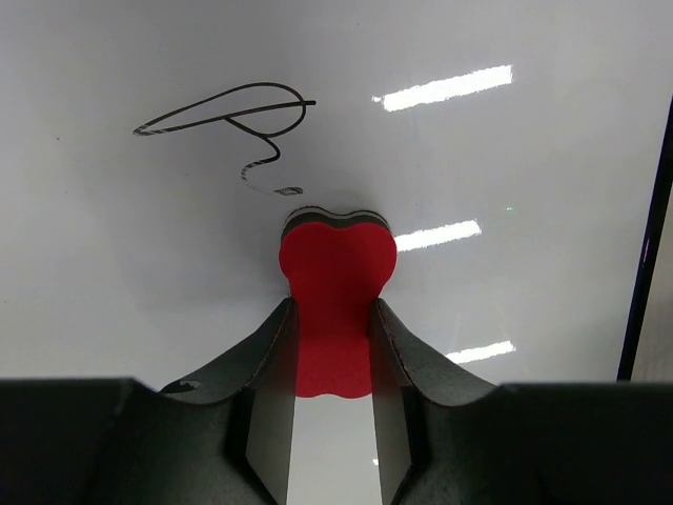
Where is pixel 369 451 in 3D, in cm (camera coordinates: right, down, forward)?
(1.4, 9.1, 19.4)

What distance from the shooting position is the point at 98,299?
6.38 inches

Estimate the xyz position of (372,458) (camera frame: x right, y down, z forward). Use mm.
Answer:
(16, 95, 196)

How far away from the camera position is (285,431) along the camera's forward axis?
10.1 centimetres

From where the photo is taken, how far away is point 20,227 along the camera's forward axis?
0.149 m

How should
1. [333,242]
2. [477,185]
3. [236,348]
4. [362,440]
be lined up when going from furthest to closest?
[362,440] → [477,185] → [333,242] → [236,348]

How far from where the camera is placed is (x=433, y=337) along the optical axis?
16.9cm

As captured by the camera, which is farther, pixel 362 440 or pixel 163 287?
pixel 362 440

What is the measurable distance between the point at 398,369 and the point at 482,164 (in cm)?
8.9

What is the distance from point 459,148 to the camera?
5.51 inches

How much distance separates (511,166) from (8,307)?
0.200 metres

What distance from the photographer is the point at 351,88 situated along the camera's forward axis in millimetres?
132

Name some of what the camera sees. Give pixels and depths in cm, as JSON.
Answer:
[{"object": "red bone-shaped eraser", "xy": [334, 268], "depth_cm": 12.4}]

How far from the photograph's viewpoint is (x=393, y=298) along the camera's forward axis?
162 mm

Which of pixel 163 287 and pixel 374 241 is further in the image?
pixel 163 287

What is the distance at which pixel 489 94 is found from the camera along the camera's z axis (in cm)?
13.2

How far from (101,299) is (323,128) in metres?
0.110

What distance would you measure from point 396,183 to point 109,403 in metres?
0.124
